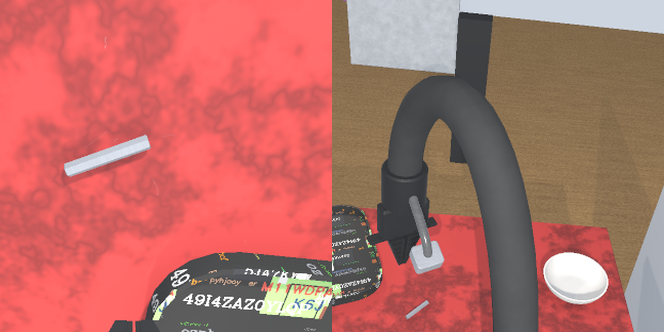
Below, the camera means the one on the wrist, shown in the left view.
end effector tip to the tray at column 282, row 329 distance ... 6.8 in
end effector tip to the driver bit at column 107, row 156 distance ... 3.8 in
